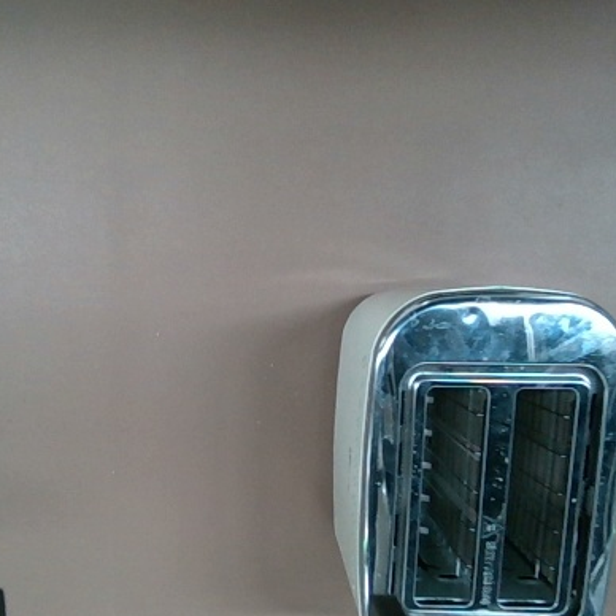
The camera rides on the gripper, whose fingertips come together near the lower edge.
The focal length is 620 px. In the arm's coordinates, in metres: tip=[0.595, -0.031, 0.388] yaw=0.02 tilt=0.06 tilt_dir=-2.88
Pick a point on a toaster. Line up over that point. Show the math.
Toaster: pixel (499, 478)
Where the gripper would land: (243, 393)
Gap right in the picture ~ 0.159 m
Gap up in the picture ~ -0.024 m
Picture right, in the arm's axes = (cos(yaw), sin(yaw)) = (cos(0.02), sin(0.02)) = (1.000, 0.020)
Picture up, in the arm's axes = (-sin(yaw), cos(yaw)) = (-0.020, 1.000)
Move = gap right * picture right + gap up * picture up = 0.159 * (1.000, 0.020) + (-0.024) * (-0.020, 1.000) = (0.159, -0.021) m
Target = tip + move = (0.595, -0.031) + (0.159, -0.021) = (0.754, -0.052) m
Distance to move = sqrt(0.159**2 + (-0.021)**2) = 0.160 m
Lined up before the move (within 0.02 m)? 0.160 >= 0.02, so no
